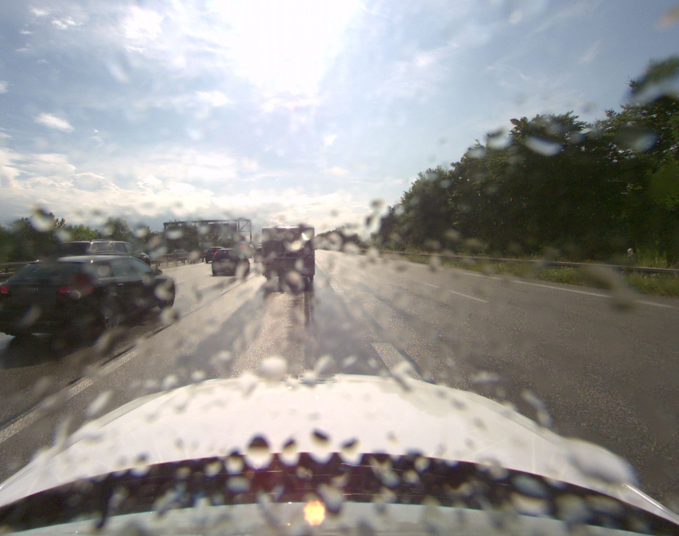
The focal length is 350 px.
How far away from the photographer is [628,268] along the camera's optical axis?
41.2 ft

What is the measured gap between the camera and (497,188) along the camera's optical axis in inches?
913

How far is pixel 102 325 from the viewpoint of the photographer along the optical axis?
18.1 ft

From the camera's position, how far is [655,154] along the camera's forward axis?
16.9 metres

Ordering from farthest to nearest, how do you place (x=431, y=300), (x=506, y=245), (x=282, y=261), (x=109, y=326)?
(x=506, y=245), (x=282, y=261), (x=431, y=300), (x=109, y=326)

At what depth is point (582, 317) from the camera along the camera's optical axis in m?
7.67

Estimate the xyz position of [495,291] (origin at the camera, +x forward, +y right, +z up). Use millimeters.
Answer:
(11645, 4835, -701)

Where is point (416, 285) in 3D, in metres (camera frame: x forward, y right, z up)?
(13.55, 2.83, -0.61)

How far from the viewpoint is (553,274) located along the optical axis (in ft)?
50.7

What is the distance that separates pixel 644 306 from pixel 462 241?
75.9 ft

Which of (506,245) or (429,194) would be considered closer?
(506,245)

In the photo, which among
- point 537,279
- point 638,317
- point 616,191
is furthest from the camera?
point 616,191

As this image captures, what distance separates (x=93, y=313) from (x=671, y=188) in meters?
19.0

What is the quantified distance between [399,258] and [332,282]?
2318cm

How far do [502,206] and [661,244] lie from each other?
41.3 feet

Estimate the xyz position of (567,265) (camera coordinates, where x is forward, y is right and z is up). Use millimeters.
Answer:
(15252, 9150, 168)

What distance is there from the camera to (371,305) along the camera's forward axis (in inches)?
353

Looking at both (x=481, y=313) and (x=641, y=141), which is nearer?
(x=481, y=313)

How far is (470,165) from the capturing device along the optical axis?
27222mm

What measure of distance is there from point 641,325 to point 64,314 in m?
9.81

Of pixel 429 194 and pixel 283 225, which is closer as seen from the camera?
pixel 283 225

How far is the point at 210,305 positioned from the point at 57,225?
191 feet

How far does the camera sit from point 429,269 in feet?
72.6
